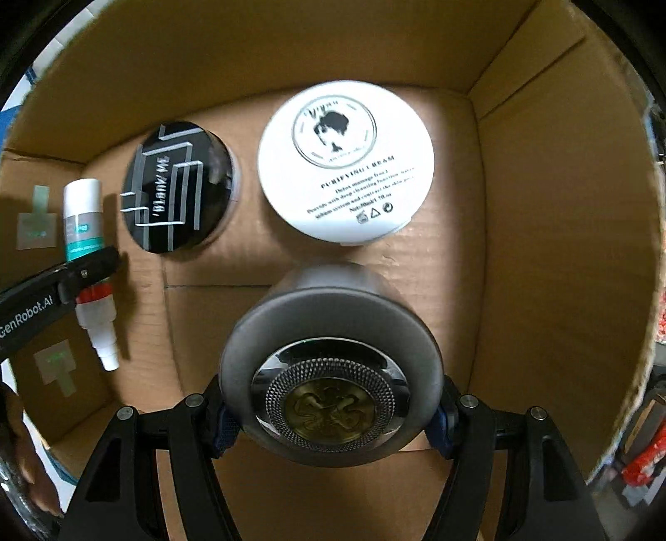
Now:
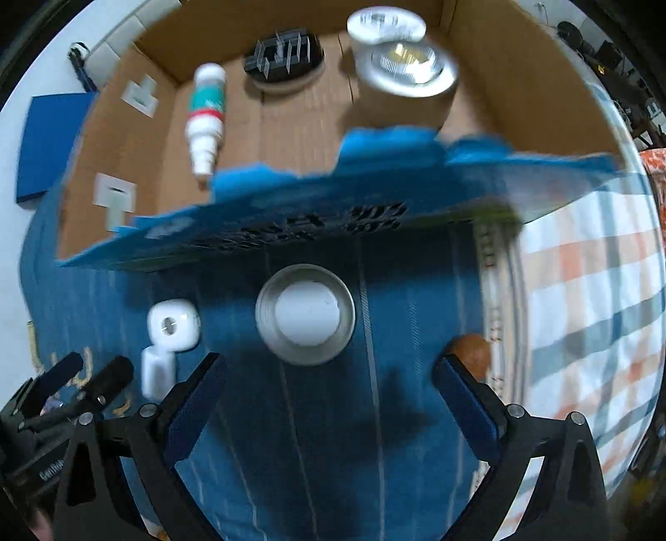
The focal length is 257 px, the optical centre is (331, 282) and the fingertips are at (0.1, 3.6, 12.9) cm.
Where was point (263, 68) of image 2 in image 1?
[142, 217]
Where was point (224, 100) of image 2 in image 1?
[108, 241]
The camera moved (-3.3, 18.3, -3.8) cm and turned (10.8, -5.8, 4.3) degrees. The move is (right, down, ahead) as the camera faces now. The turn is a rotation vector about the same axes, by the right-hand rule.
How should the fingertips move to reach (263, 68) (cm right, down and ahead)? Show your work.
Same point in image 1: (142, 217)
Lens distortion: too large to triangulate
Depth by eye ≈ 15.8 cm
Right of the camera ≈ -5.8 cm
Down from the camera ≈ -18.5 cm
Offset = (right, down, depth) − fingertips = (-5.8, -18.5, 15.8) − (0.1, 3.6, 12.9) = (-5.9, -22.1, 2.9) cm
Between the fingers? no
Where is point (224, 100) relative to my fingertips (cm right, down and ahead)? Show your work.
Same point in image 1: (108, 241)
Lens distortion: too large to triangulate
Depth by eye ≈ 18.1 cm
Right of the camera ≈ -10.1 cm
Down from the camera ≈ -17.2 cm
Offset = (right, down, depth) − fingertips = (-10.1, -17.2, 18.1) − (0.1, 3.6, 12.9) = (-10.2, -20.8, 5.2) cm
Between the fingers? no
